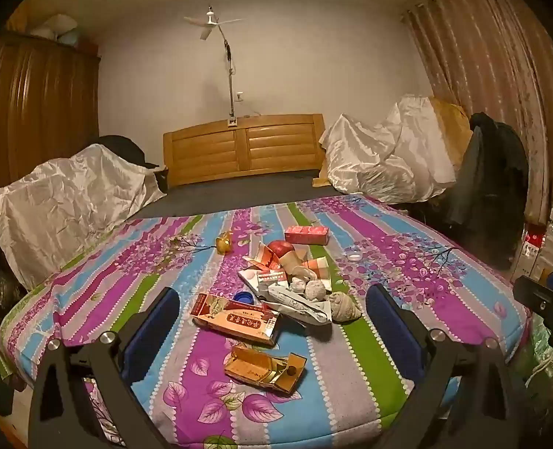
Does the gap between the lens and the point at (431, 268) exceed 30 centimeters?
Yes.
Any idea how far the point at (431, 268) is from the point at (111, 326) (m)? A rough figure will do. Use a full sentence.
The actual distance between the point at (431, 268) and the point at (111, 326) is close to 0.74 meters.
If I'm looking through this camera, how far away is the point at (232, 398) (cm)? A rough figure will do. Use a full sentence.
The camera sees the point at (232, 398) at a depth of 22 centimeters.
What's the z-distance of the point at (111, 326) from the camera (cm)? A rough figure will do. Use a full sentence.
Looking through the camera, the point at (111, 326) is about 34 centimeters away.
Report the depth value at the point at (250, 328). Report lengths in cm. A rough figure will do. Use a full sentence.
The range from the camera to the point at (250, 328) is 33 centimeters.
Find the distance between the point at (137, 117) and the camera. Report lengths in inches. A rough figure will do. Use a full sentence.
From where the picture was taken, the point at (137, 117) is about 69 inches away.
